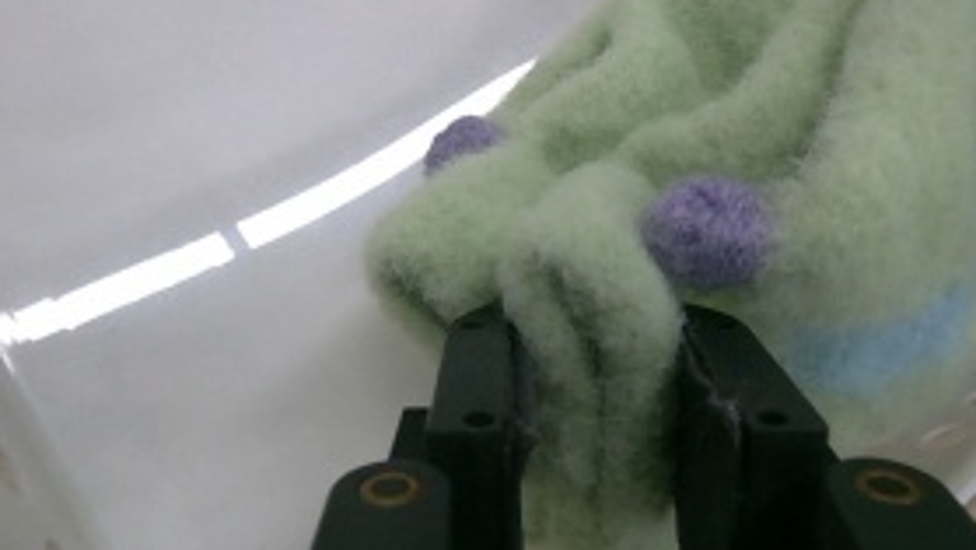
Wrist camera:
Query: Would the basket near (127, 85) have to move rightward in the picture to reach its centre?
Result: yes
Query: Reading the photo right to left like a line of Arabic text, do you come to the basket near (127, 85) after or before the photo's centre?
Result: after
